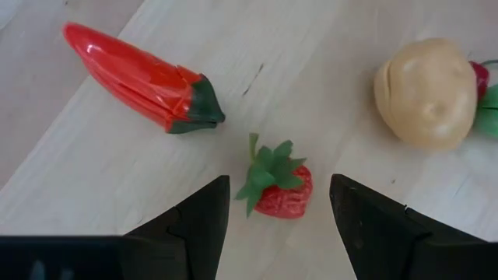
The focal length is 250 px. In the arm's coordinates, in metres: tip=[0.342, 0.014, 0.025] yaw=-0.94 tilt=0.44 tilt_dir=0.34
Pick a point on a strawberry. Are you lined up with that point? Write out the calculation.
Strawberry: at (280, 182)
Going straight down, the gripper lands at: (274, 186)
Offset right in the image ~ 0.003 m
Offset up in the image ~ 0.002 m
Image right, in the arm's axes = (cos(yaw), sin(yaw)) = (cos(-0.94), sin(-0.94)) = (0.590, -0.808)
Image up, in the arm's axes = (-sin(yaw), cos(yaw)) = (0.808, 0.590)
Move = offset right * image right + offset up * image up = 0.003 * (0.590, -0.808) + 0.002 * (0.808, 0.590) = (0.003, -0.001) m
New position = tip + move = (0.342, 0.014) + (0.003, -0.001) = (0.345, 0.013) m
Distance to move = sqrt(0.003**2 + (-0.001)**2) = 0.003 m
Lined up (within 0.02 m)? 0.003 < 0.02, so yes
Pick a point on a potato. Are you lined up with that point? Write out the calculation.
Potato: at (427, 92)
Going straight down, the gripper lands at: (274, 186)
Offset right in the image ~ 0.071 m
Offset up in the image ~ 0.043 m
Image right, in the arm's axes = (cos(yaw), sin(yaw)) = (cos(-0.94), sin(-0.94)) = (0.590, -0.808)
Image up, in the arm's axes = (-sin(yaw), cos(yaw)) = (0.808, 0.590)
Move = offset right * image right + offset up * image up = 0.071 * (0.590, -0.808) + 0.043 * (0.808, 0.590) = (0.077, -0.032) m
New position = tip + move = (0.342, 0.014) + (0.077, -0.032) = (0.419, -0.018) m
Distance to move = sqrt(0.077**2 + (-0.032)**2) = 0.083 m
Lined up (within 0.02 m)? 0.083 >= 0.02, so no
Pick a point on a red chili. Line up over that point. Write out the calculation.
Red chili: at (140, 78)
Going straight down, the gripper lands at: (274, 186)
Offset right in the image ~ -0.057 m
Offset up in the image ~ 0.045 m
Image right, in the arm's axes = (cos(yaw), sin(yaw)) = (cos(-0.94), sin(-0.94)) = (0.590, -0.808)
Image up, in the arm's axes = (-sin(yaw), cos(yaw)) = (0.808, 0.590)
Move = offset right * image right + offset up * image up = -0.057 * (0.590, -0.808) + 0.045 * (0.808, 0.590) = (0.003, 0.073) m
New position = tip + move = (0.342, 0.014) + (0.003, 0.073) = (0.345, 0.087) m
Distance to move = sqrt(0.003**2 + 0.073**2) = 0.073 m
Already lined up (within 0.02 m)? 0.073 >= 0.02, so no
